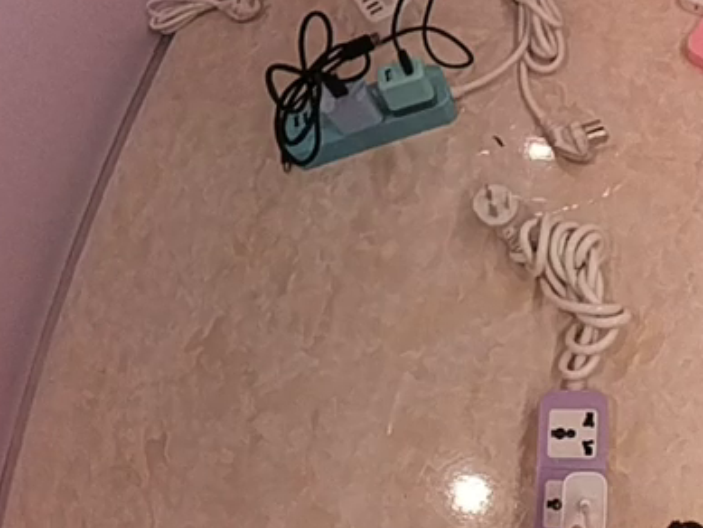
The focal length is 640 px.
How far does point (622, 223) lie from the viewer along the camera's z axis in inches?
18.68

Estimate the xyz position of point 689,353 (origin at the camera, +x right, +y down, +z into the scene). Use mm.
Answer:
(248, 67, 422)

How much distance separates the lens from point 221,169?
2.122 feet

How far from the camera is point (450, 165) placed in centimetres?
54.9

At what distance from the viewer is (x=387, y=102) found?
541 millimetres

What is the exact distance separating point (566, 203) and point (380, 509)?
28.5cm

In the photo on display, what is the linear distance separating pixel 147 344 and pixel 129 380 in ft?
0.135

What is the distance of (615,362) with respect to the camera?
1.451 ft

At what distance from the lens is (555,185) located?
1.660ft

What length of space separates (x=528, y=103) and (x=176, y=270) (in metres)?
0.373

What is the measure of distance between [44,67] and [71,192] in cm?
15.1

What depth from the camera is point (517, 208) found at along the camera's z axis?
476 millimetres

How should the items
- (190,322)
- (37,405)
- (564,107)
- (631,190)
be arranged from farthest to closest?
1. (37,405)
2. (190,322)
3. (564,107)
4. (631,190)

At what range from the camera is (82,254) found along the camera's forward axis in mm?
687

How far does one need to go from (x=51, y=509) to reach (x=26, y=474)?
0.188ft

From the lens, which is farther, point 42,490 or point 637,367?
point 42,490

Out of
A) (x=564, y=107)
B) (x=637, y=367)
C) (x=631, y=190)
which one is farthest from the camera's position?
(x=564, y=107)

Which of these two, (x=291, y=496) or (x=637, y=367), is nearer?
(x=637, y=367)

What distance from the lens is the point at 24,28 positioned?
60.3 centimetres

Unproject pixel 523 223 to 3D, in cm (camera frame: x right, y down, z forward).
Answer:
(13.9, -3.3, 50.4)

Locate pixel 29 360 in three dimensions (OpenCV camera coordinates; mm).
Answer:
(-373, 112, 672)

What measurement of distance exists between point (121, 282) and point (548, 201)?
435mm

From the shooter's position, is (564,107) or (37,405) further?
(37,405)
